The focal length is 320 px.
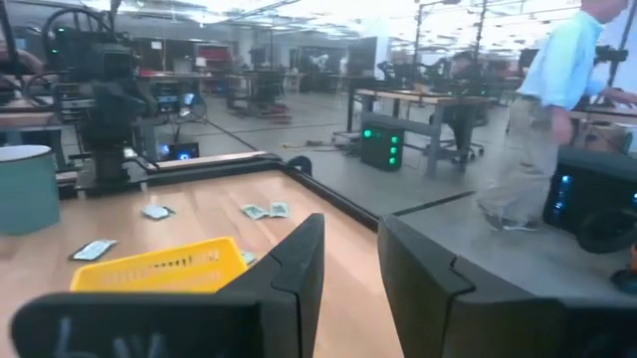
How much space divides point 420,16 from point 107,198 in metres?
4.264

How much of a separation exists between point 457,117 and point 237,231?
3641 mm

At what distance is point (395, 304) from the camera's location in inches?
3.37

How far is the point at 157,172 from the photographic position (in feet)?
2.368

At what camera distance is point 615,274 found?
187.5 cm

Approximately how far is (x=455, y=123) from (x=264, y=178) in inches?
134.68

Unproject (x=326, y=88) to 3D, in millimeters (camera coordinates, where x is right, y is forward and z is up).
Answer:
(136, 4859, 1364)

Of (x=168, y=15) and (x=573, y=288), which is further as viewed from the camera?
(x=168, y=15)

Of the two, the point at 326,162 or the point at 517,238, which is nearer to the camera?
the point at 517,238

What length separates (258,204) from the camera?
0.620 m

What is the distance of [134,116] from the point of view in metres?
0.495

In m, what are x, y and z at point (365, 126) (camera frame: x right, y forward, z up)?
(0.575, 3.868, 0.618)

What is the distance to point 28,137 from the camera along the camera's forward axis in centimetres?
156.8

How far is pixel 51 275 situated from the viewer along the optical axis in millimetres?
391

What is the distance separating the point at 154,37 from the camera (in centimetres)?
427.3

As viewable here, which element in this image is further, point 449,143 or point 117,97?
point 449,143

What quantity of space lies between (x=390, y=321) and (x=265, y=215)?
30.3 cm
